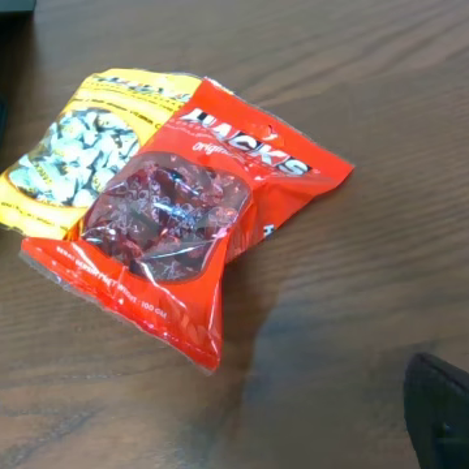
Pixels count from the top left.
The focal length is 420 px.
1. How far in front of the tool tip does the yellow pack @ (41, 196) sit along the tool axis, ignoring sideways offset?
16.9 cm from the fingertips.
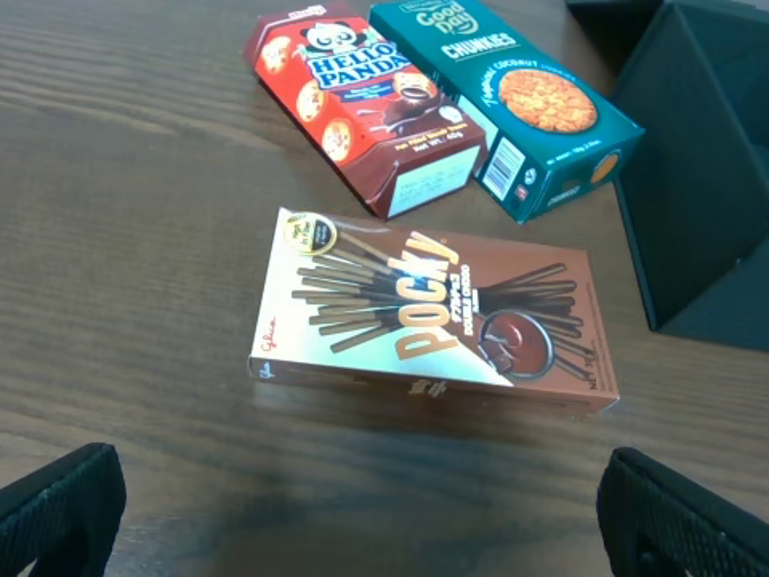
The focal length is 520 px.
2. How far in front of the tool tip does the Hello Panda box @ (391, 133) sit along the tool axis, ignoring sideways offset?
18.5 cm from the fingertips.
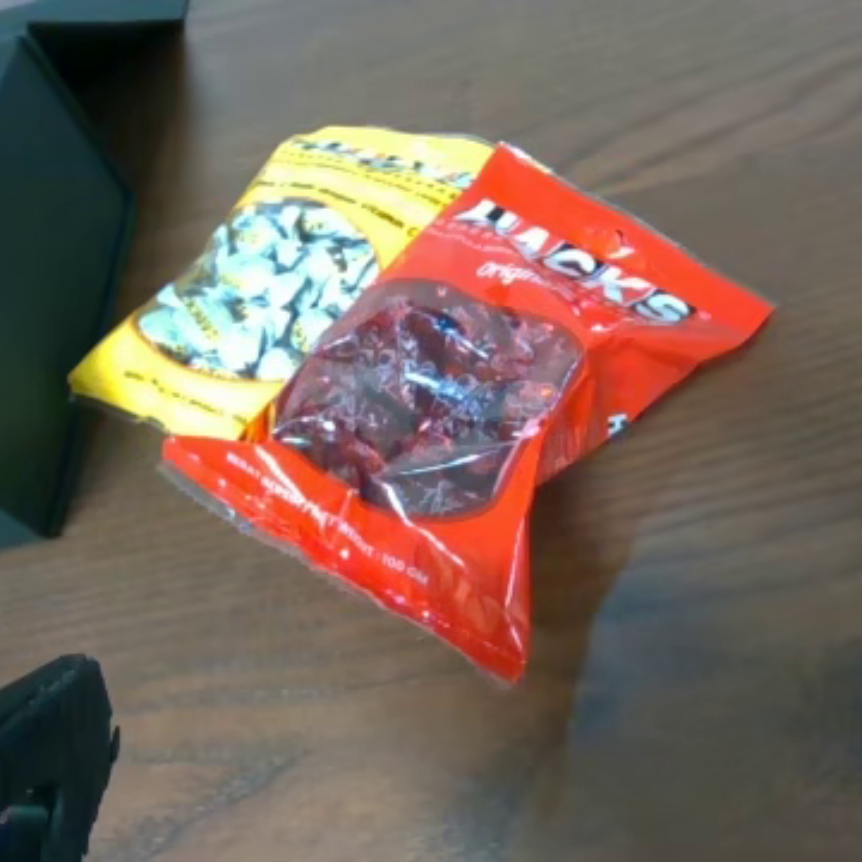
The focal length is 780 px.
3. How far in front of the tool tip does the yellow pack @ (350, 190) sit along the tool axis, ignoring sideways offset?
22.4 cm from the fingertips.
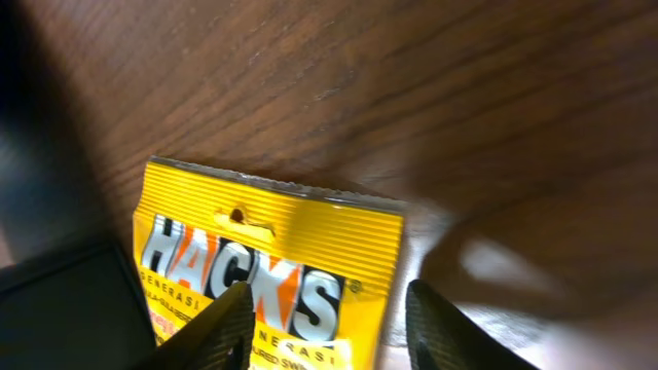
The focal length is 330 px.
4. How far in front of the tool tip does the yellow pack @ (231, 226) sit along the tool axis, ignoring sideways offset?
2.7 cm from the fingertips.
